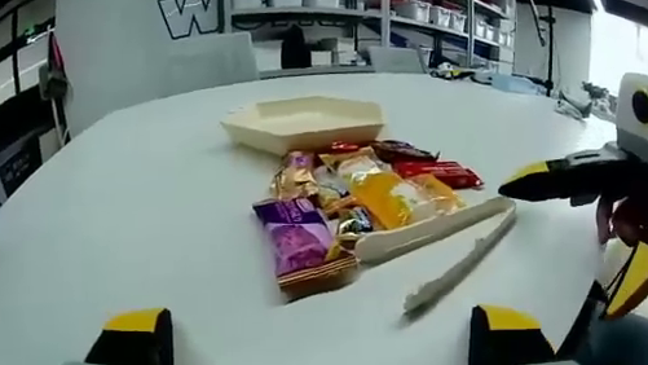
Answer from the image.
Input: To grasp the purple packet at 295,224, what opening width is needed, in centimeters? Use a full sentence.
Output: The purple packet at 295,224 is roughly 3.3 cm across.
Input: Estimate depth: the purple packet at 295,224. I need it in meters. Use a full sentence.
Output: Along the camera's viewing axis, the purple packet at 295,224 is 0.160 m out.
